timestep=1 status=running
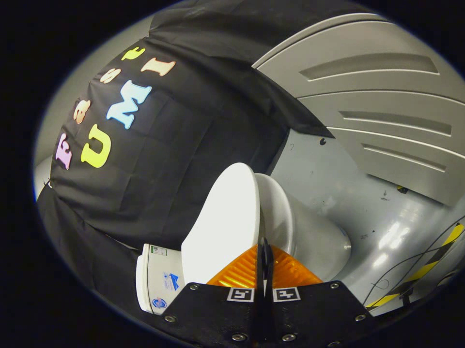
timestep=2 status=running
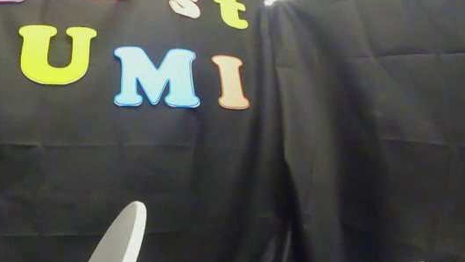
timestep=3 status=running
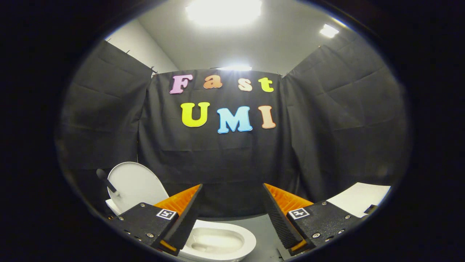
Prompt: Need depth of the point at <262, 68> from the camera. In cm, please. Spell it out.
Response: two hundred ninety-four centimetres

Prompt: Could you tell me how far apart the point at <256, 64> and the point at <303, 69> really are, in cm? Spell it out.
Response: two hundred thirty centimetres

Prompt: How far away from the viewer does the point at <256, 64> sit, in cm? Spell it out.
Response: two hundred seventy-eight centimetres

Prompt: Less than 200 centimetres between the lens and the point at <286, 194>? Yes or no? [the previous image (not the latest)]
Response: yes

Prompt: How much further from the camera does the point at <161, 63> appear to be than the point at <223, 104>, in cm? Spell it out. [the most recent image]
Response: sixty-four centimetres

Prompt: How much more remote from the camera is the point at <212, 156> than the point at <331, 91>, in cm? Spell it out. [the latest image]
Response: forty-six centimetres

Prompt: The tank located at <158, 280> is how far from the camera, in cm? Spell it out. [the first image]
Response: thirty-three centimetres

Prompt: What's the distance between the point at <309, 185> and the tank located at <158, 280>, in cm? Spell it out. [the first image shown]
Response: seventy-five centimetres

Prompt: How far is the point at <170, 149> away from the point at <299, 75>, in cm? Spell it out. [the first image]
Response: ninety-seven centimetres

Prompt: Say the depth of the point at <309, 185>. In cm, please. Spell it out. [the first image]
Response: sixty-six centimetres

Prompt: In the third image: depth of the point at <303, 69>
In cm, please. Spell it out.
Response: one hundred centimetres

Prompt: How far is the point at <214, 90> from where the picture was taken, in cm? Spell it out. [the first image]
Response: ninety-nine centimetres

